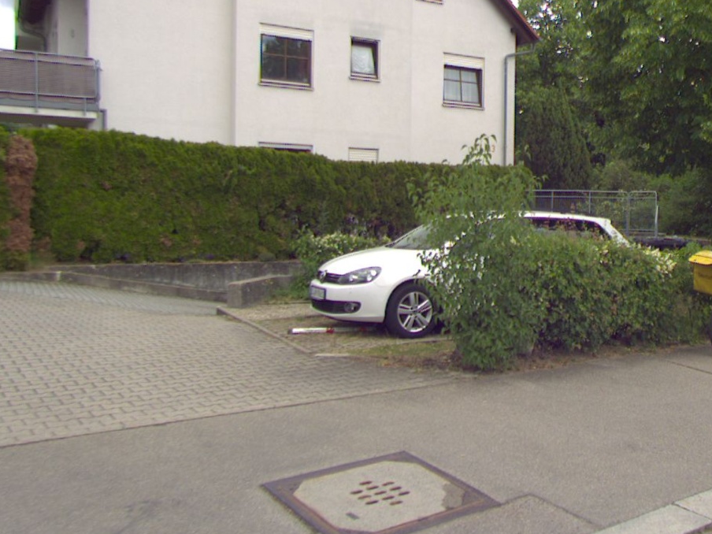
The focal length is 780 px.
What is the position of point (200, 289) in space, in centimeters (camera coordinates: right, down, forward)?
(-289, 39, 1577)

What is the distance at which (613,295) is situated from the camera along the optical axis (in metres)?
7.59

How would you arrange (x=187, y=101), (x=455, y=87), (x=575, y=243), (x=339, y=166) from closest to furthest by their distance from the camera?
(x=575, y=243) → (x=339, y=166) → (x=187, y=101) → (x=455, y=87)

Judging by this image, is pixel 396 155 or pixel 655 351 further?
pixel 396 155

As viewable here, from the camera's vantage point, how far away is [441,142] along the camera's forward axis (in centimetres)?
2113

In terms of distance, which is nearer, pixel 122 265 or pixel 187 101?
pixel 122 265

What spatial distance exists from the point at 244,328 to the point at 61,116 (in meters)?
9.79

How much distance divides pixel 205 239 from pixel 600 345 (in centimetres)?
1025

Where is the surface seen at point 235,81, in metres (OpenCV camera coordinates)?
(-2.70, -4.12, 18.61)

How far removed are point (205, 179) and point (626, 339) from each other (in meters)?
10.1

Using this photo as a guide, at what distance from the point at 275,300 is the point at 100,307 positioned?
7.80 feet

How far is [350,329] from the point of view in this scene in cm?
935

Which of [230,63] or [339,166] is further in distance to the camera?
[230,63]

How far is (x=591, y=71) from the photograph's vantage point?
38.1ft

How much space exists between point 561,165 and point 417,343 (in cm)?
1904

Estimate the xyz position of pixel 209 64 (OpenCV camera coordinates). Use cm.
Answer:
(-330, -452, 1871)

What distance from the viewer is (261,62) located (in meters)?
19.0

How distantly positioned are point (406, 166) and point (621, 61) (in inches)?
316

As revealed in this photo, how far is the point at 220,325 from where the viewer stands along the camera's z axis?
9774 millimetres

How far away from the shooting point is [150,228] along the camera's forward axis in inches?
620

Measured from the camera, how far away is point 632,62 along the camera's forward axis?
9765 mm

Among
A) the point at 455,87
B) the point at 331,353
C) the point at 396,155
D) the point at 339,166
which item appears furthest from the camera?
the point at 455,87

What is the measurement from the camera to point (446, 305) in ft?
22.1
